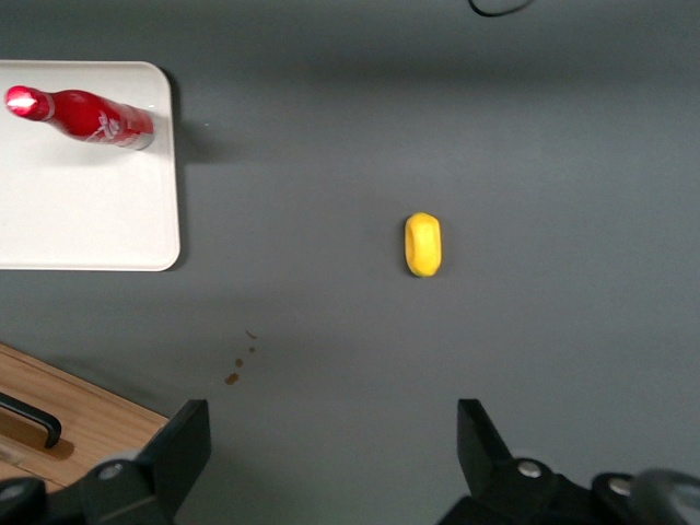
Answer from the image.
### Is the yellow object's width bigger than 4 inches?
No

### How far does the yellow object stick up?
1.7 inches

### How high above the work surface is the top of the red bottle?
6.9 inches

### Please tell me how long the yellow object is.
3.1 inches

